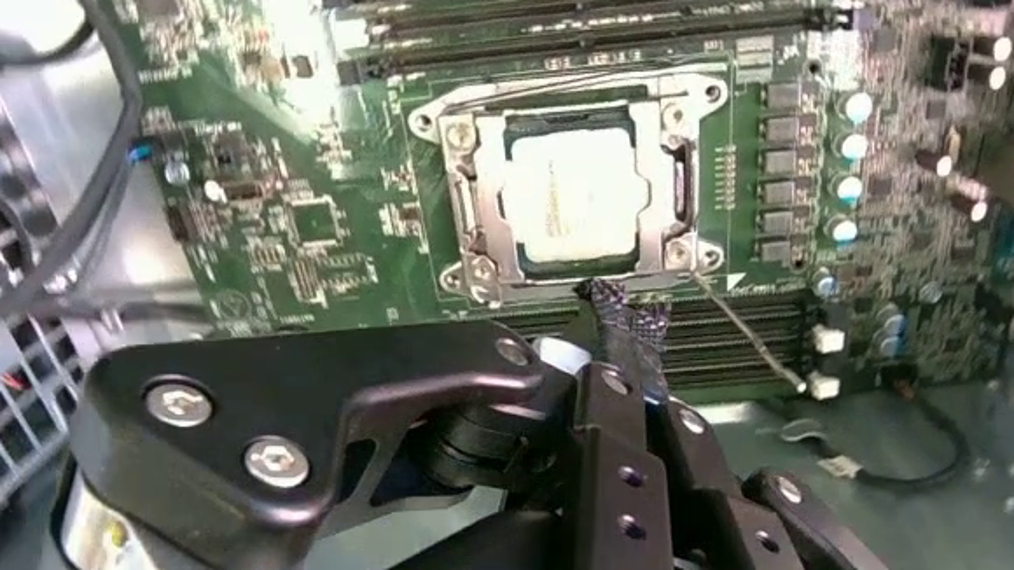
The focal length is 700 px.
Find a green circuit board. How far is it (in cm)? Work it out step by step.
Location: (320, 210)
Edge pixels: (161, 181), (934, 181)
Apparent span = 934 - 161 = 773 px
True span ≈ 26.4 cm
Depth = focal length * true span / apparent span = 700 * 26.4 / 773 = 23.9 cm
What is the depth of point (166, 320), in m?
0.283
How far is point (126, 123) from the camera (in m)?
0.208
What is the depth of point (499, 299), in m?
0.257
